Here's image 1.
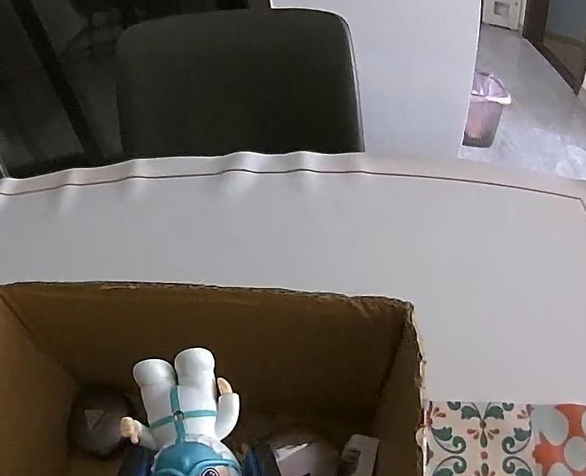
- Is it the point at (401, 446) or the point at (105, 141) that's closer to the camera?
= point at (401, 446)
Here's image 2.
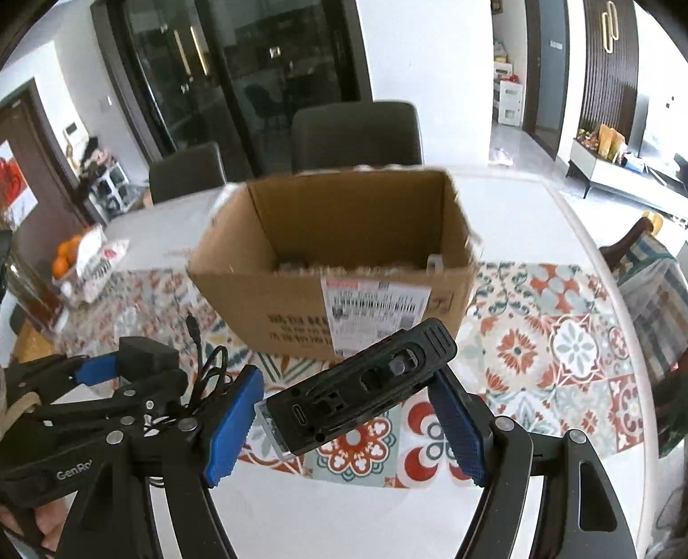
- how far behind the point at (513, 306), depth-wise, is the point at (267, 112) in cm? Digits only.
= 103.2
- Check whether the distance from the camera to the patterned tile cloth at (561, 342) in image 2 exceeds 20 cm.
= Yes
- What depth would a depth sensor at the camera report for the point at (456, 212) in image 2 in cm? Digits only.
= 21.6
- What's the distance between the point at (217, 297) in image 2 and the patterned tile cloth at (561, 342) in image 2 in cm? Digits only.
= 39.2
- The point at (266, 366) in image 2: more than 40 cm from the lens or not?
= No
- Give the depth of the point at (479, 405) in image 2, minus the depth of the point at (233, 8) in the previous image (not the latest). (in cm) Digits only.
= -115.4
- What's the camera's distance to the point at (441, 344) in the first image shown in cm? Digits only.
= 34.5
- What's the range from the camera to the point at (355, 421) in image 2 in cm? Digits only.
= 9.8
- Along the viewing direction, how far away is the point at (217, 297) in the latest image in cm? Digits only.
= 23.2
